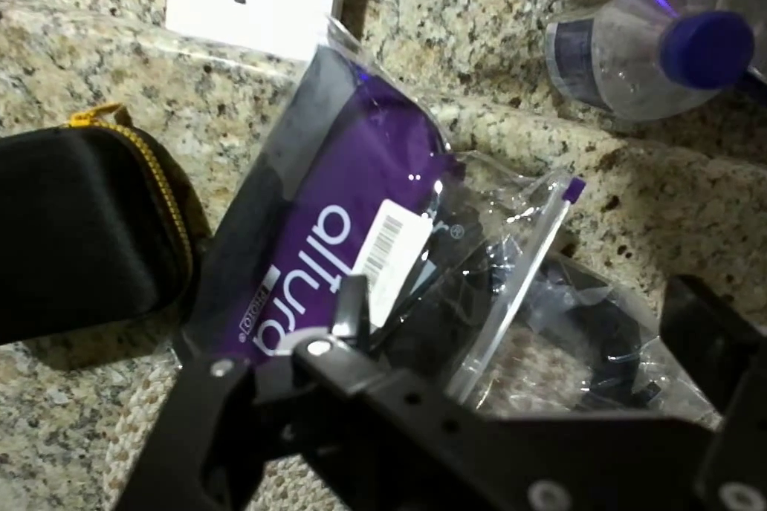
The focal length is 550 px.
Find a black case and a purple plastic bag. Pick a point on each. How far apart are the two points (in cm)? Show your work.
Black case: pixel (52, 228), depth ≈ 24.8 cm
Purple plastic bag: pixel (378, 151), depth ≈ 23.2 cm
Difference in the image plane ≈ 15.3 cm
Depth difference = 24.8 - 23.2 = 1.6 cm
Distance = sqrt(difference in the image plane^2 + depth difference^2) = sqrt(15.3^2 + 1.6^2) = 15.4 cm
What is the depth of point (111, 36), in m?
0.272
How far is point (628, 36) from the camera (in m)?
0.249
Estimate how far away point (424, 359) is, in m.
0.248
